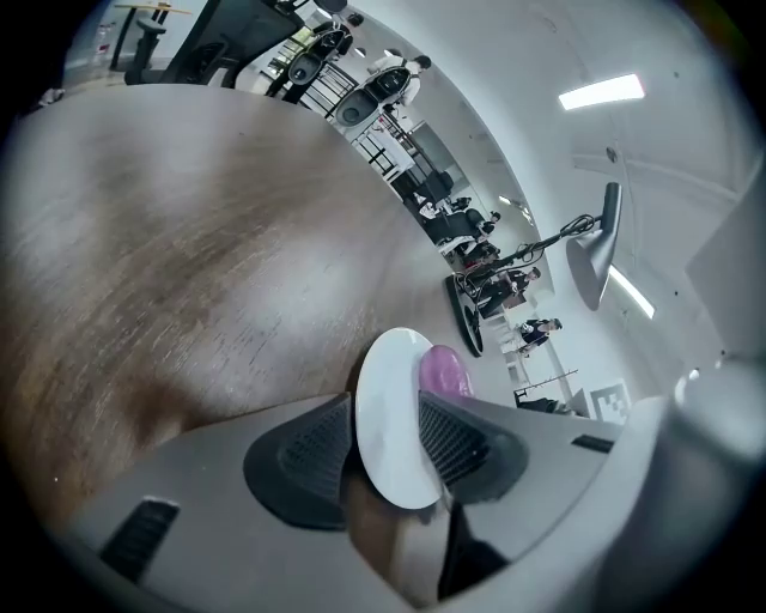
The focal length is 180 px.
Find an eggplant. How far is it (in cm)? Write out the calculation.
Position in the image: (445, 370)
Opposite edges: (419, 370), (466, 370)
Size in the image = 466 - 419 = 47 px
Physical size ≈ 3.8 cm
Distance = focal length * physical size / size in the image = 180 * 3.8 / 47 = 14.6 cm
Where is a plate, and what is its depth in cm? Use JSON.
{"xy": [390, 418], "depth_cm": 10.7}
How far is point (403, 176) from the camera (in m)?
2.740
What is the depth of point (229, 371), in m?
0.066
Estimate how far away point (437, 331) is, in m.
0.267
